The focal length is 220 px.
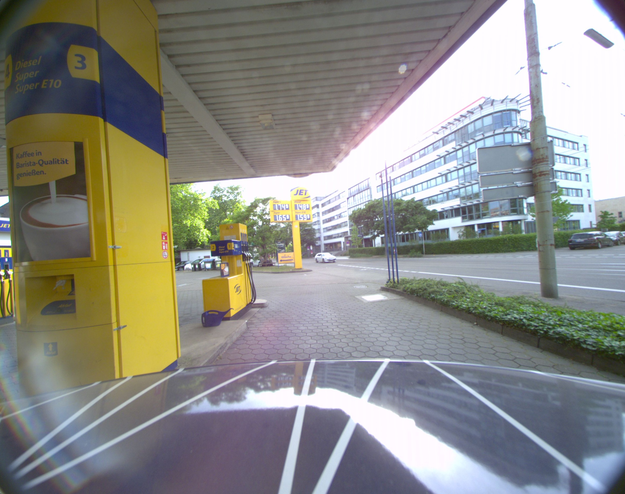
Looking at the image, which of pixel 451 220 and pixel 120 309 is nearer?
pixel 120 309

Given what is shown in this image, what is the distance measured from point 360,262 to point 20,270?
28.6m

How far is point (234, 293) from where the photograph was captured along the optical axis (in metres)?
5.00

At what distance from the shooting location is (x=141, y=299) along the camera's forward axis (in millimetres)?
2290

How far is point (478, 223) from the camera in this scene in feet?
109

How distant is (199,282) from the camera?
1622 centimetres

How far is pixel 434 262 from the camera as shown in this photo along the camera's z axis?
67.0 ft

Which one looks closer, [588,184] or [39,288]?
[39,288]

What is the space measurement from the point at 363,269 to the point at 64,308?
19.2 m

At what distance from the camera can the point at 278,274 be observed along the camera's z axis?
1887cm

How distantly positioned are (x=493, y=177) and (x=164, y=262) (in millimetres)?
8204

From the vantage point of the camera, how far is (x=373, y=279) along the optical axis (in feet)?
42.2

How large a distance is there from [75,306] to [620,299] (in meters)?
11.5

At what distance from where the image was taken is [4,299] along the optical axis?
1.76 metres

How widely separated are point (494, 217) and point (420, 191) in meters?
14.0

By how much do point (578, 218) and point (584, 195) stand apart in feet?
19.5

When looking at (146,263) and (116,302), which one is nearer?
(116,302)

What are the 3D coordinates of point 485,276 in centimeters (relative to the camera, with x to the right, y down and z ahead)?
(890, 137, 1140)

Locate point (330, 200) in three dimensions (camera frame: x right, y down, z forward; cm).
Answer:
(601, -1711, 7656)

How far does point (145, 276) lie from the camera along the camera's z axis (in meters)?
2.37

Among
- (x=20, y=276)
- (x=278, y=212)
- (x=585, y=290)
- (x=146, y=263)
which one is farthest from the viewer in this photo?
(x=278, y=212)

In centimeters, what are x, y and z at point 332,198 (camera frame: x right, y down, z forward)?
(634, -1740, 7561)

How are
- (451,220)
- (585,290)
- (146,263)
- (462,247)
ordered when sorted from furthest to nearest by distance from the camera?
(451,220), (462,247), (585,290), (146,263)
